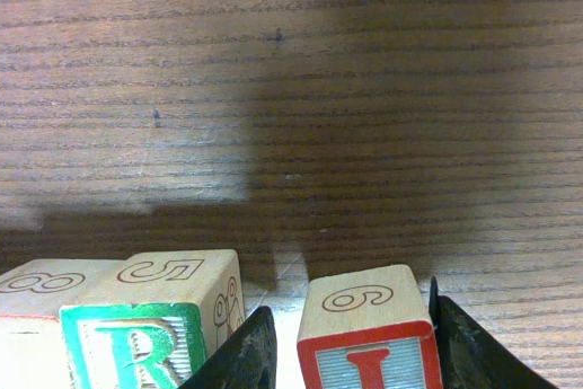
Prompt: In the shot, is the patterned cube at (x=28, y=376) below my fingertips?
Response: Yes.

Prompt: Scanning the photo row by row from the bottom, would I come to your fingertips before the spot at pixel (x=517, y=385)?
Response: No.

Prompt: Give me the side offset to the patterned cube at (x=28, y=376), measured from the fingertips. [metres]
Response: Left 0.068 m.

